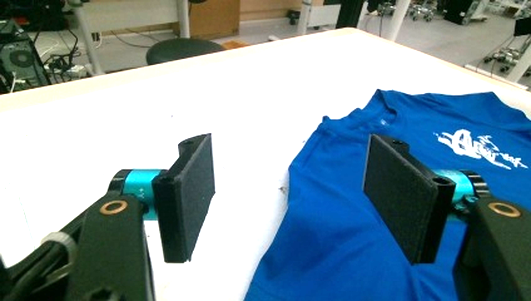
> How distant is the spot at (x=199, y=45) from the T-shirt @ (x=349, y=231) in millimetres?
1053 millimeters
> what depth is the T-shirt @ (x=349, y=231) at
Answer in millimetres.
207 millimeters
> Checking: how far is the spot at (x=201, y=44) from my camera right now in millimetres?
1093 millimeters
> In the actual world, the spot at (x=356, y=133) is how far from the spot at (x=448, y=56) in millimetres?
2788 millimeters
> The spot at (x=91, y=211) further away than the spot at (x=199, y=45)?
no
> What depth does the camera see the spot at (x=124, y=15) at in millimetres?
1480 millimeters
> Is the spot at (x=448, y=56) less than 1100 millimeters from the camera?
no
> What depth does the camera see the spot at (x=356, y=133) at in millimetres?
306 millimeters
